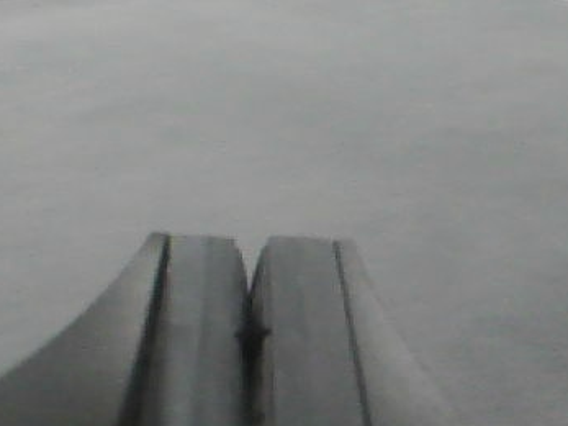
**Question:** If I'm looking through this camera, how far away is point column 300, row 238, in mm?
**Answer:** ~118 millimetres

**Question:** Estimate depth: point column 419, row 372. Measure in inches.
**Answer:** ~3.8 inches

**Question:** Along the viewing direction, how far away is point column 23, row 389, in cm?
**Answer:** ~8.4 centimetres

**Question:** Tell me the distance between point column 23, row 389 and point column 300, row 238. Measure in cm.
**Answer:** ~4.7 centimetres

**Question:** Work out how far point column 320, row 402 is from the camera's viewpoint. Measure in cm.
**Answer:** ~8.7 centimetres

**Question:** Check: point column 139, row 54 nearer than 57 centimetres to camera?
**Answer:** No

